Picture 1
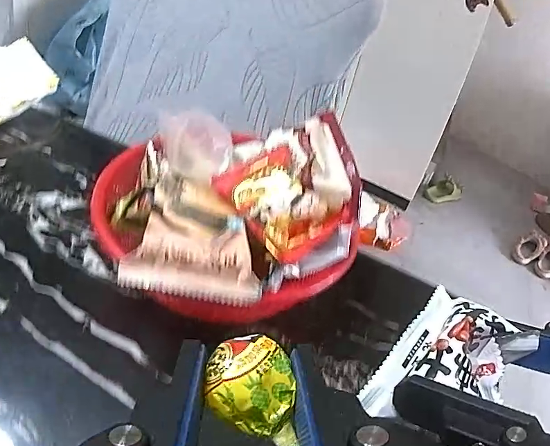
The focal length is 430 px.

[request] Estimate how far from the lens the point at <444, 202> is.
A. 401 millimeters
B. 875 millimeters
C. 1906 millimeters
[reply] C
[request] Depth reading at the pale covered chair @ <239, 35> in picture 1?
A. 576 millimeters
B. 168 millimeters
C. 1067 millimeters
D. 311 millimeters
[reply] A
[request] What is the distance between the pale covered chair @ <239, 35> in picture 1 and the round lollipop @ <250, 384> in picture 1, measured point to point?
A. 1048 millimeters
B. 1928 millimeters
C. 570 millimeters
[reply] C
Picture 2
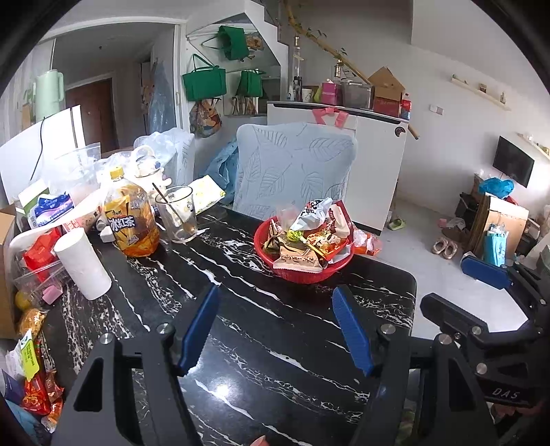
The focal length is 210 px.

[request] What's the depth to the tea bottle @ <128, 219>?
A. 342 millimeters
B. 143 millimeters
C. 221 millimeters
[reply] A
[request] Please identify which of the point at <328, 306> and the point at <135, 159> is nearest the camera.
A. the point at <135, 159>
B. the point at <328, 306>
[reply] B
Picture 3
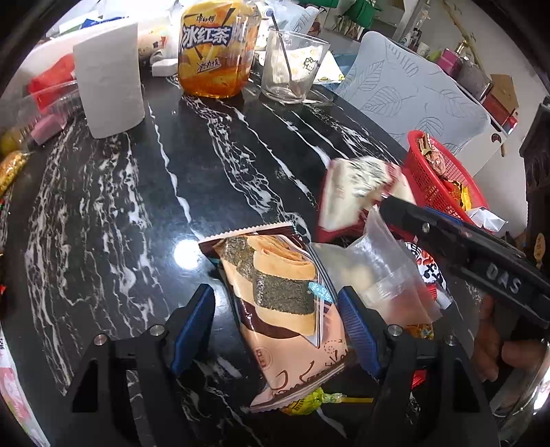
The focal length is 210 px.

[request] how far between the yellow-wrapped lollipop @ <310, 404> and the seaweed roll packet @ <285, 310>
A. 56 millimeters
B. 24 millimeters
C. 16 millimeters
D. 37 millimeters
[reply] A
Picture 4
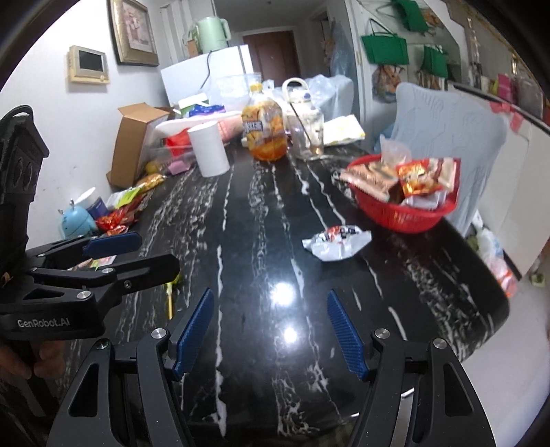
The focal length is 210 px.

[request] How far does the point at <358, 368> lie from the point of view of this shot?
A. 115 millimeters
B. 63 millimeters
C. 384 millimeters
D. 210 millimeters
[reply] B
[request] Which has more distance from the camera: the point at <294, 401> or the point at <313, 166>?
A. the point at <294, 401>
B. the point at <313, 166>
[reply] B
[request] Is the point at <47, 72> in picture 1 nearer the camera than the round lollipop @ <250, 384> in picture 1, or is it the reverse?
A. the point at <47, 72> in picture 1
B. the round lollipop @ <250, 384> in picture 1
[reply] B
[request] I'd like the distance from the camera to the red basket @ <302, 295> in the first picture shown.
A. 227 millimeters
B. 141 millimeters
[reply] A
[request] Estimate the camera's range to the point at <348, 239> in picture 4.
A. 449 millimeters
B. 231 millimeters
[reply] B
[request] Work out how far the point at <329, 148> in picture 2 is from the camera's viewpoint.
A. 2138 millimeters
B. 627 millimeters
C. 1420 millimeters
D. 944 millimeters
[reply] B
